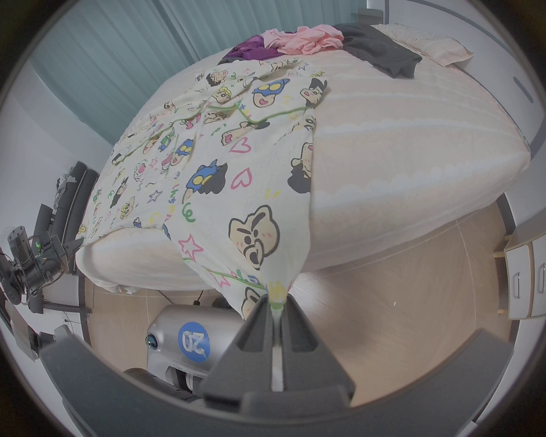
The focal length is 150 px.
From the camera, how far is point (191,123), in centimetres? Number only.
21.1
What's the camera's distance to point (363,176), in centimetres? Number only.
11.9
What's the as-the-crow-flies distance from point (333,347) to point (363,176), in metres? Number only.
0.551
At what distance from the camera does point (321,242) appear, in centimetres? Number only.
13.4
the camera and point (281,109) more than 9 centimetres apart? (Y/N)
Y
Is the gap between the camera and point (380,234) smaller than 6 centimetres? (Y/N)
N
